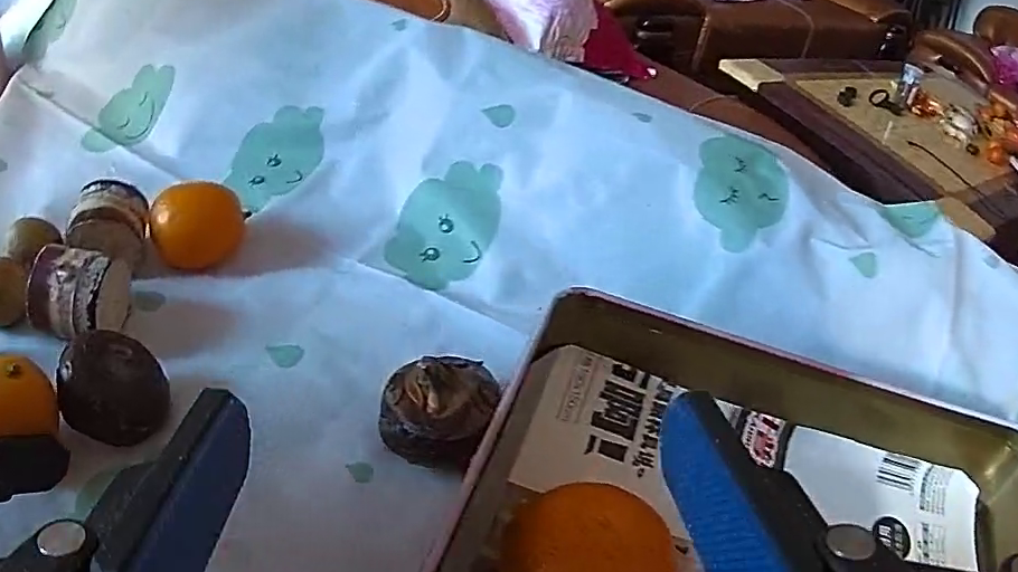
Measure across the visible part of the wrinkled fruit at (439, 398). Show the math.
Physical span ≈ 3.7 cm
Endpoints: (417, 465), (454, 356)
Span in pixels = √((454 - 417)² + (465 - 356)²) = 115 px
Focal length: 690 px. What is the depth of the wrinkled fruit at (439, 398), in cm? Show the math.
Distance = focal length × physical span / span in pixels = 690 × 3.7 / 115 = 22.2 cm
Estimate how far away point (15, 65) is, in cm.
37.6
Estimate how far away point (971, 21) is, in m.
3.119
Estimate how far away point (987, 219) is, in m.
1.128
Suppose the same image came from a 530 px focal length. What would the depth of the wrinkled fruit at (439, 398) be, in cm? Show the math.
Distance = focal length × physical span / span in pixels = 530 × 3.7 / 115 = 17.1 cm
